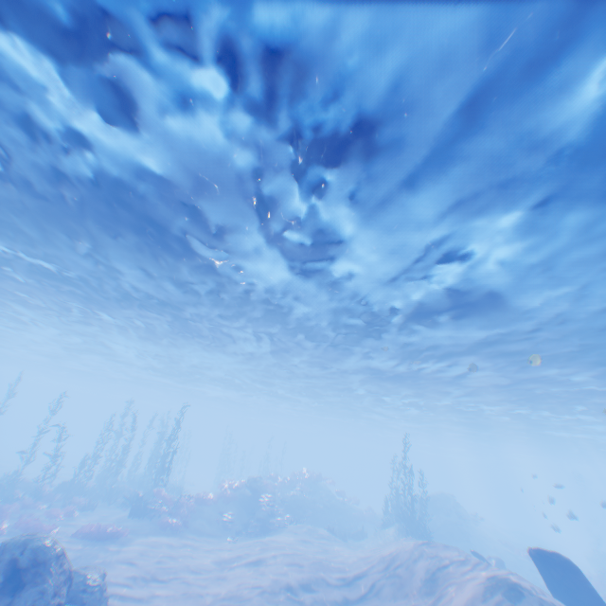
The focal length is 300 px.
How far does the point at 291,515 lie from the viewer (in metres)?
24.7

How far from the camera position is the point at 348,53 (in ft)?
19.7

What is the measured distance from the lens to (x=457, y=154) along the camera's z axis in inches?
295

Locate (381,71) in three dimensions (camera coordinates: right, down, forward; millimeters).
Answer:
(1596, -4731, 6191)

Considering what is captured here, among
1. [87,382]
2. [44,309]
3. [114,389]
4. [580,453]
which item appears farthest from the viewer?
[114,389]

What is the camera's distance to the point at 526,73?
585cm

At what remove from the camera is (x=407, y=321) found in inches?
627

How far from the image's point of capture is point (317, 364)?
25.4m

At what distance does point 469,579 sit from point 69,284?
2374 centimetres

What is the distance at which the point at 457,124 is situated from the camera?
6871 millimetres

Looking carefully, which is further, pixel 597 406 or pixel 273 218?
pixel 597 406

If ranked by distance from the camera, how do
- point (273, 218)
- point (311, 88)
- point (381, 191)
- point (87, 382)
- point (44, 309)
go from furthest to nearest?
point (87, 382)
point (44, 309)
point (273, 218)
point (381, 191)
point (311, 88)

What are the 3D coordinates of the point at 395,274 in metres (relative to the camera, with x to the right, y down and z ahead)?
(3.76, -1.18, 12.34)

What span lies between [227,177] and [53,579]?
12.3 meters

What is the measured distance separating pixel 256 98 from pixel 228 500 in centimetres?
2769

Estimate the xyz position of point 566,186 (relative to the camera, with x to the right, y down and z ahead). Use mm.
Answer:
(6779, -3006, 7789)

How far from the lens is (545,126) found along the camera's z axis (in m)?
6.62

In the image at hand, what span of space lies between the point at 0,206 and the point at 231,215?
10057 mm

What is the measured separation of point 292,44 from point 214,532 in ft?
87.1

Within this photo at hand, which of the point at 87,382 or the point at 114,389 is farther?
the point at 114,389

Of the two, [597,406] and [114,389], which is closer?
[597,406]

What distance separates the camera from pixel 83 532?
53.8ft

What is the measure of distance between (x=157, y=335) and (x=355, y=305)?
18.0m
